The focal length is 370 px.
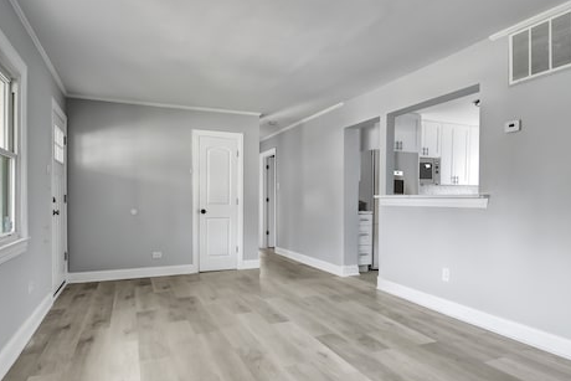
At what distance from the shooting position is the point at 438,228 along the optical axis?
12.4 feet

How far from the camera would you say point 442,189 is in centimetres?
694

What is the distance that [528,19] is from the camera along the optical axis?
2.83 metres

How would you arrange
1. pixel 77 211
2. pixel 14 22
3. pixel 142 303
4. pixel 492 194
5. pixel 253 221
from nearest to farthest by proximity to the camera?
pixel 14 22, pixel 492 194, pixel 142 303, pixel 77 211, pixel 253 221

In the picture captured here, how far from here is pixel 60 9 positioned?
105 inches

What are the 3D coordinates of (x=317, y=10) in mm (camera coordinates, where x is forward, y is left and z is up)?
(2699, -234, 1340)

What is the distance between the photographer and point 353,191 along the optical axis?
5317 millimetres

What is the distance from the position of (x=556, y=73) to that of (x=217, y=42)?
2717 mm

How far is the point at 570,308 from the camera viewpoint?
105 inches

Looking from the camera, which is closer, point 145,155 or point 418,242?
point 418,242

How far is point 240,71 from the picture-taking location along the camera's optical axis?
3.99 metres

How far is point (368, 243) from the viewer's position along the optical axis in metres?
5.69

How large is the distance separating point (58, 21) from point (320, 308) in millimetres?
3467

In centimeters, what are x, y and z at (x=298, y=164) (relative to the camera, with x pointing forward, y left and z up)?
(657, -23, 47)

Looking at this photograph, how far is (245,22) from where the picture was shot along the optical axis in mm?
2883

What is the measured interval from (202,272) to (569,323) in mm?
4346

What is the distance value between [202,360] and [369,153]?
4.39m

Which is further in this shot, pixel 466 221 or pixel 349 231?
pixel 349 231

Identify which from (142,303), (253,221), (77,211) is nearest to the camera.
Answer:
(142,303)

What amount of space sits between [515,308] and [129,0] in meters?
3.78

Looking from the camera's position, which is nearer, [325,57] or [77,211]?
[325,57]

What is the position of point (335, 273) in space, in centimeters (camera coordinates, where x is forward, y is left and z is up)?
(541, -73, -121)

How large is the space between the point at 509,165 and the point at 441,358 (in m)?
1.64
